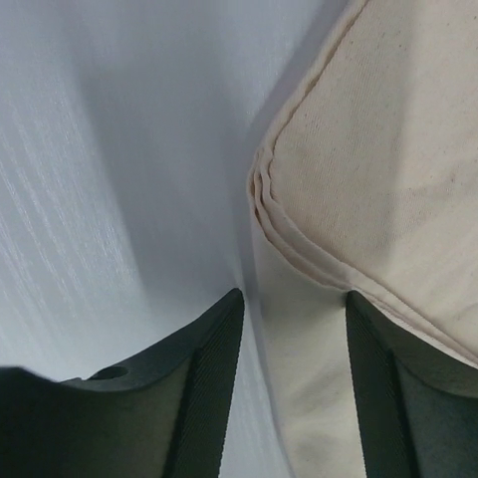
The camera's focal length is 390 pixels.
Q1. What left-right shift would put the TCP in line with the cloth at x=427, y=178? I need it in cm. No need to be exact. Return JSON. Positive means right.
A1. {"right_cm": 5}

Q2. Project the fingertip-to-cloth at x=427, y=178 vector onto the approach axis: how long is it? I need it in cm. No need to be exact. Return JSON.
A2. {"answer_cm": 3}

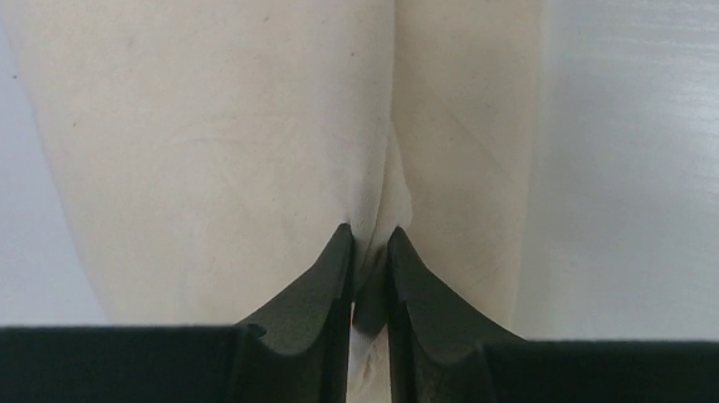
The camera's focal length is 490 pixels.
Q3. What left-right shift would put the TCP in line with the cloth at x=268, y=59? I need it in cm. No need to be exact. Return JSON. Use signs: + is right.
A3. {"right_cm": -5}

Q4. Project the fingertip-to-cloth vector onto the approach axis: how long is it? I need it in cm. No need to be exact. Return JSON.
A4. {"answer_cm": 10}

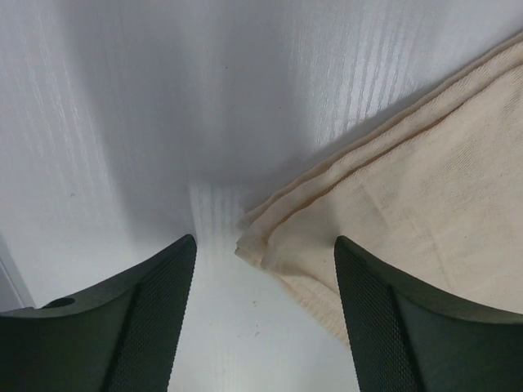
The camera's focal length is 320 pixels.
Q5. What left-right shift would put the TCP in line with the cloth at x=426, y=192? I need it in cm. No need to be exact. Return JSON. Positive means right.
A5. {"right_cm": 7}

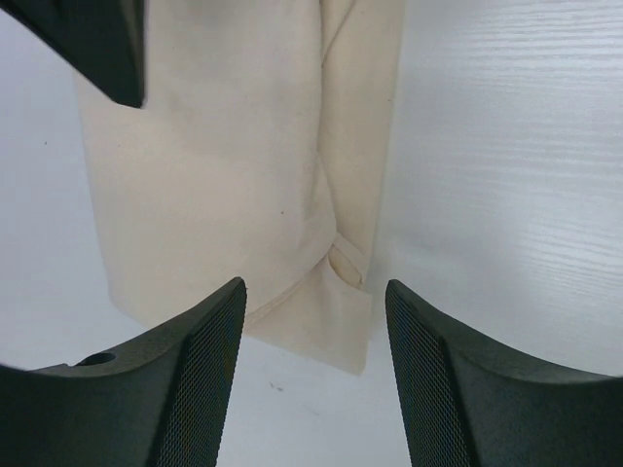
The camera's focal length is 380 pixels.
Q6. What left-right shift would put the TCP in line with the cloth at x=212, y=187? I need it in cm. No need to be exact. Return JSON. Count right as positive.
A6. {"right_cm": -7}

